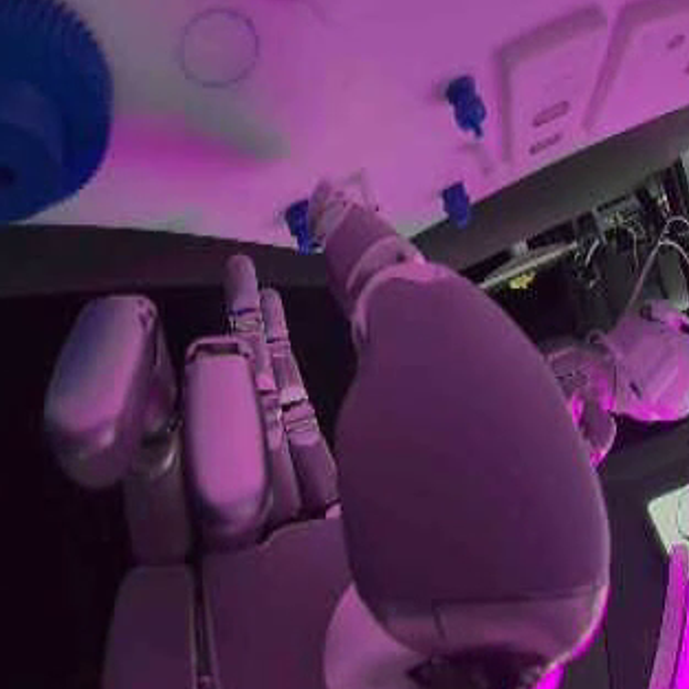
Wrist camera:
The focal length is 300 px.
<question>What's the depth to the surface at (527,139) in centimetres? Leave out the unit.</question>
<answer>15.4</answer>
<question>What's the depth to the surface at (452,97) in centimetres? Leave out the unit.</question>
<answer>11.3</answer>
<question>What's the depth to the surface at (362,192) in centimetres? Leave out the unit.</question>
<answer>17.7</answer>
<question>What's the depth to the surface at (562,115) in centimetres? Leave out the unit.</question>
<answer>13.3</answer>
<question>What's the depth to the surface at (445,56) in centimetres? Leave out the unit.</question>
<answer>9.3</answer>
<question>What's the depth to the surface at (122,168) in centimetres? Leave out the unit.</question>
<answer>8.7</answer>
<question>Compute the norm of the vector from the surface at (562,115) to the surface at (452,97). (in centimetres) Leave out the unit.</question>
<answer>9.1</answer>
